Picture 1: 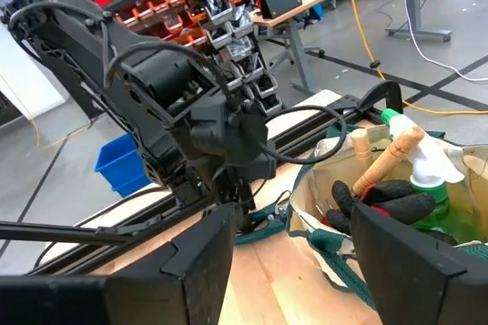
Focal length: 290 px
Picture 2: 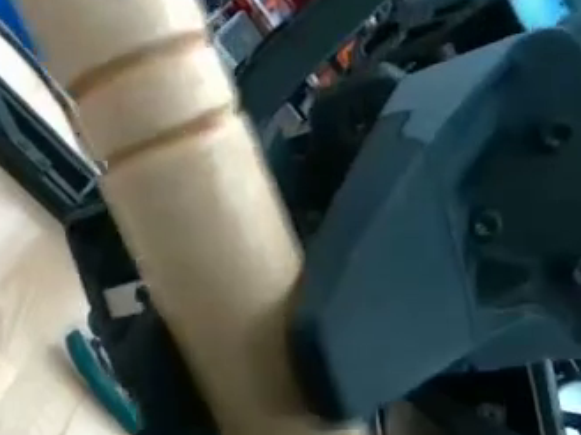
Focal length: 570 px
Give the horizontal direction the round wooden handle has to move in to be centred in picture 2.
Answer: right
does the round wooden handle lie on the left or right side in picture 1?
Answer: right
